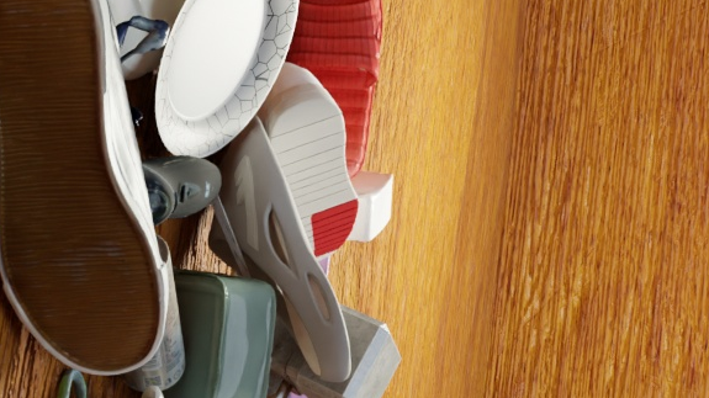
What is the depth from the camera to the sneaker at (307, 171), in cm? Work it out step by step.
Opposite edges: (281, 68), (350, 234)
Physical size across the line of sight ≈ 18.0 cm
Size in pixels = sqrt((350 - 281)^2 + (234 - 68)^2) = 180 px
Focal length ≈ 1130 px
Distance from the camera = focal length * physical size / size in pixels = 1130 * 18.0 / 180 = 113.0 cm
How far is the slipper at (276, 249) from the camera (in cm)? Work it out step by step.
Opposite edges: (234, 139), (340, 383)
Physical size across the line of sight ≈ 23.2 cm
Size in pixels = sqrt((340 - 234)^2 + (383 - 139)^2) = 266 px
Distance from the camera = focal length * physical size / size in pixels = 1130 * 23.2 / 266 = 98.6 cm
